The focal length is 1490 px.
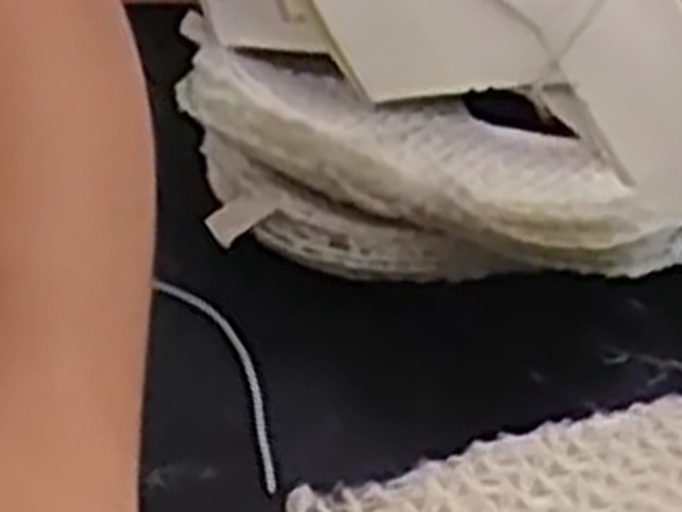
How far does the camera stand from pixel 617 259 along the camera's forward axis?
508 mm

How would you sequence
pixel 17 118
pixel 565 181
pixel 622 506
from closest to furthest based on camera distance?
1. pixel 17 118
2. pixel 622 506
3. pixel 565 181

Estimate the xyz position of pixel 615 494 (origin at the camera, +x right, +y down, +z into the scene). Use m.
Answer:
(0.074, 0.064, 0.401)

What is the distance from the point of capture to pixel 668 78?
53.6 cm

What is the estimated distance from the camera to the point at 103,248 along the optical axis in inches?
11.53

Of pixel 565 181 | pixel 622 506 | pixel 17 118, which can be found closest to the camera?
pixel 17 118

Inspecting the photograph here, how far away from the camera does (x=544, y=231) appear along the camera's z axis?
1.603 feet

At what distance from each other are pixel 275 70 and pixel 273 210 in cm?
7.2

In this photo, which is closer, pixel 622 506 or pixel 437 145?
pixel 622 506

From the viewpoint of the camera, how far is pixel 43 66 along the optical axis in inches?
12.19

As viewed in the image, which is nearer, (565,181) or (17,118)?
(17,118)

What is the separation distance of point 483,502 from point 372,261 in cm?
15.4

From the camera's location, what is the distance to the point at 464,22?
0.529m

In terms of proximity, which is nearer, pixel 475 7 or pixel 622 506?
pixel 622 506

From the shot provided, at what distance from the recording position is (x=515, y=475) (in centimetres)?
39.8

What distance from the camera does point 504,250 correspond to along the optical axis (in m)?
0.503

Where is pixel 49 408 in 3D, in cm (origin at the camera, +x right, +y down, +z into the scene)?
(-4.9, 2.6, 25.7)

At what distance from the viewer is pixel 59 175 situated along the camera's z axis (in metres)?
0.292

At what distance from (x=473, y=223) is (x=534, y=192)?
0.025 metres

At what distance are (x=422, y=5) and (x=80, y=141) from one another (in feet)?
0.861

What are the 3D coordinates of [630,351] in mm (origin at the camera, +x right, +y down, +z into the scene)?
(103, 34, 528)

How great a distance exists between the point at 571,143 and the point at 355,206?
87 mm

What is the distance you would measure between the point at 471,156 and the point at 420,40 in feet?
0.156
